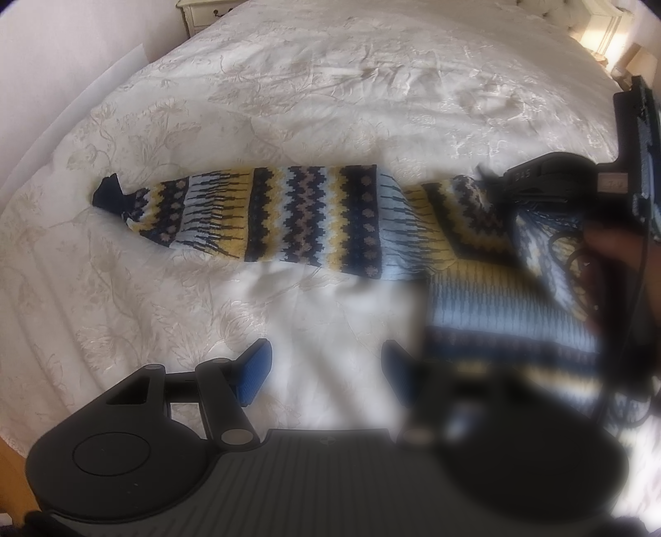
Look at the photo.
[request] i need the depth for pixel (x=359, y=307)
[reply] 29.6 cm.
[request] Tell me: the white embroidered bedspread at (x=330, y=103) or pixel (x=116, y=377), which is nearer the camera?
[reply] Pixel (x=116, y=377).
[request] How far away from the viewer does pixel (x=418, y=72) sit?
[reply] 48.9 cm.
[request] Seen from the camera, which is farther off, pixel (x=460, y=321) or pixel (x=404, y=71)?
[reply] Pixel (x=404, y=71).
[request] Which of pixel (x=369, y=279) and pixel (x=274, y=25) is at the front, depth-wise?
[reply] Pixel (x=369, y=279).
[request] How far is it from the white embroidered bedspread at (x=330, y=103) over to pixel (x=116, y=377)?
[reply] 45.5 cm.
